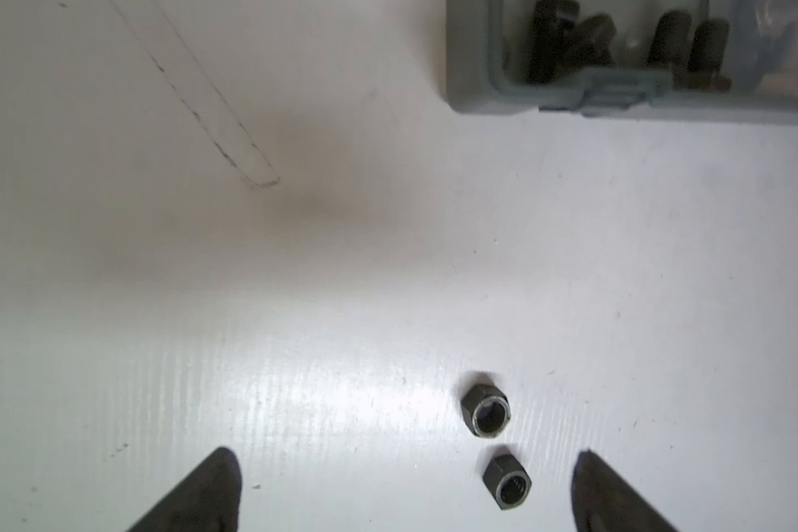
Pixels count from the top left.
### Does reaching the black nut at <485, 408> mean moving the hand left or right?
Right, as far as I can tell.

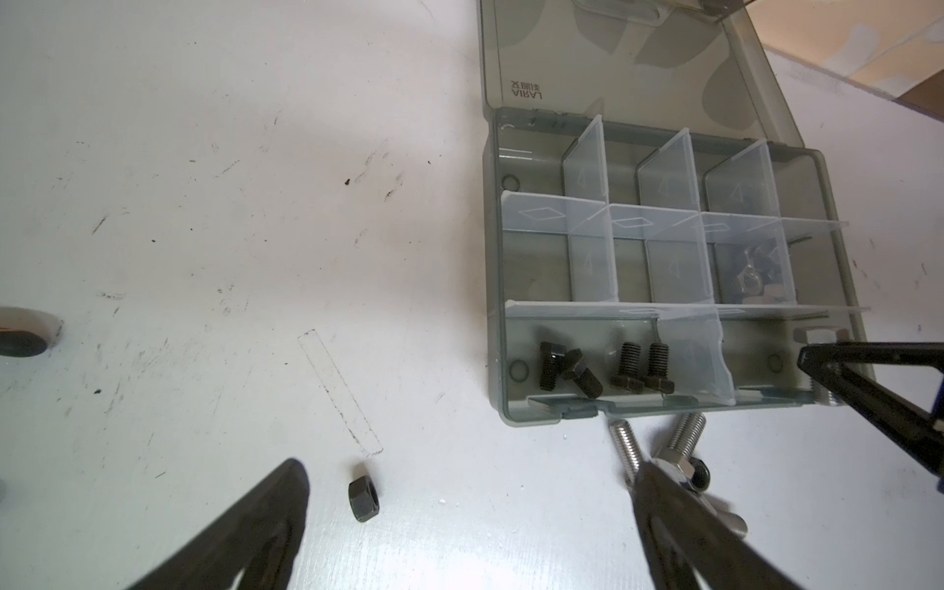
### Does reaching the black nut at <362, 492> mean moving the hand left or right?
Left, as far as I can tell.

